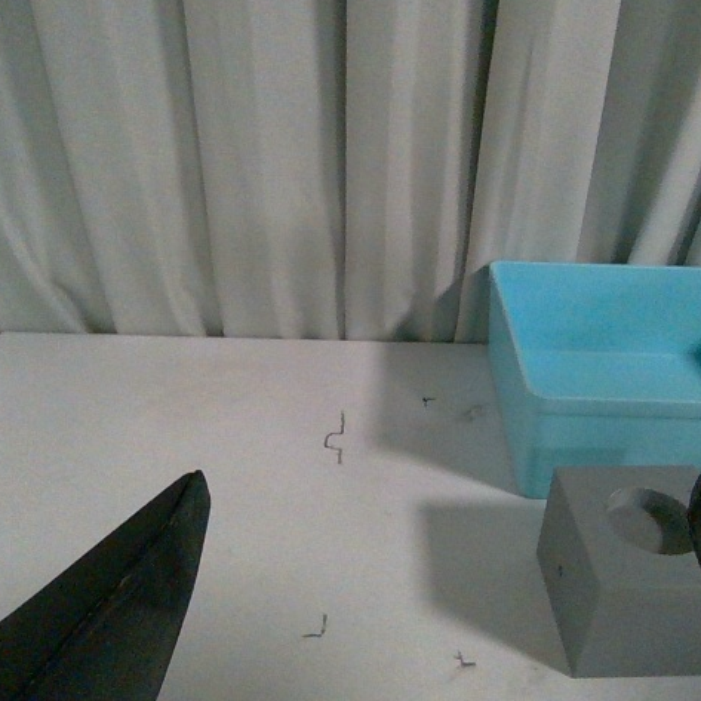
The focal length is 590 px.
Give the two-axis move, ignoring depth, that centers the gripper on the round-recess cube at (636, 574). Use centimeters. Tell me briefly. I'd say 12.1 cm right and 17.8 cm down.
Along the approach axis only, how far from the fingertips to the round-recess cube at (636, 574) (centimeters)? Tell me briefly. Looks like 12.6 cm.
